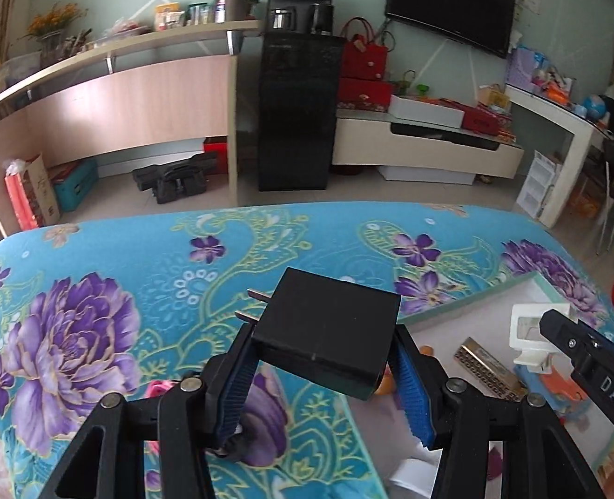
Q1. Would you say the surface at (336, 43) sits under 2m away from the camera?
A1. yes

Q2. I want to know how far the surface at (468, 114) is from the camera. Tell me briefly.
A2. Somewhere near 1.304m.

Q3. Of the surface at (459, 65) and the surface at (317, 476), which one is farther from the camera? Tell me briefly.
A3. The surface at (459, 65), it's more distant.

Q4. Say how much deeper the surface at (489, 290) sits than the surface at (293, 313). Tell me briefly.
A4. Something like 0.150m.

Q5. Distance of the surface at (311, 372) from the lens? Tell me briefly.
A5. 0.099m or so.

Q6. Calculate the distance from the surface at (336, 43) to the surface at (317, 476). Tell me briefly.
A6. 1.209m or so.

